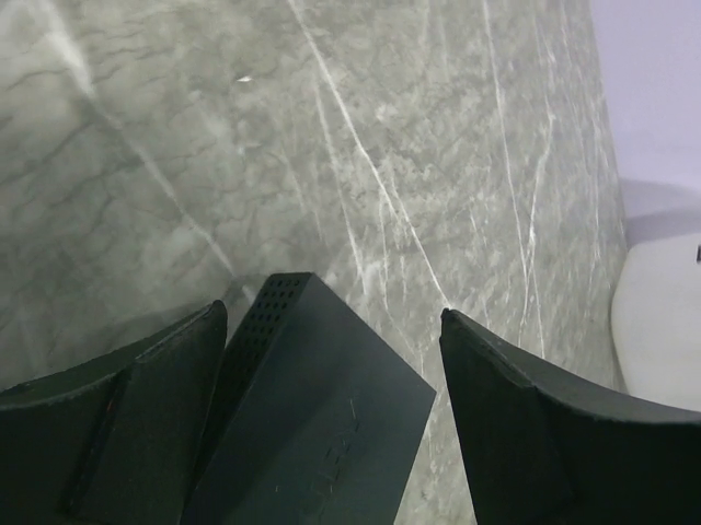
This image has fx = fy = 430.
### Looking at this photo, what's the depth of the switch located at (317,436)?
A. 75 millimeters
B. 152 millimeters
B. 152 millimeters

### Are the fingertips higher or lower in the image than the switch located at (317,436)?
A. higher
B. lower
A. higher

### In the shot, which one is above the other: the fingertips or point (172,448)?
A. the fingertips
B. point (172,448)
A. the fingertips

